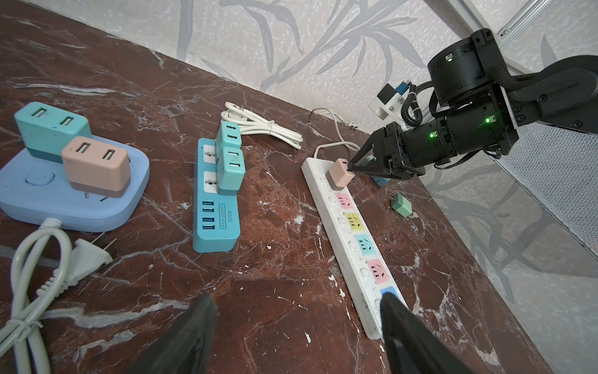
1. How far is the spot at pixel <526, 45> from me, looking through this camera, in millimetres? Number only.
601
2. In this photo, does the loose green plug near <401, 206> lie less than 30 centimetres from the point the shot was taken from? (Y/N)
N
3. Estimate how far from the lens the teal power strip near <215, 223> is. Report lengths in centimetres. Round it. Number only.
25
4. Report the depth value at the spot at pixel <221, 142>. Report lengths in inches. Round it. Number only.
11
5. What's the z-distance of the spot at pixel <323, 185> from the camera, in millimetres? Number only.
401
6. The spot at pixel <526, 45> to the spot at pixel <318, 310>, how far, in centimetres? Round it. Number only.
88
